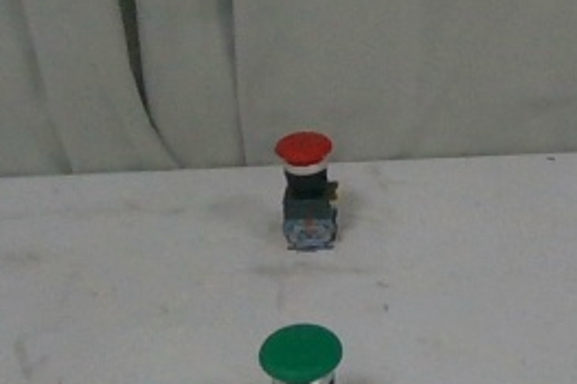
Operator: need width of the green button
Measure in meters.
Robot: 0.037
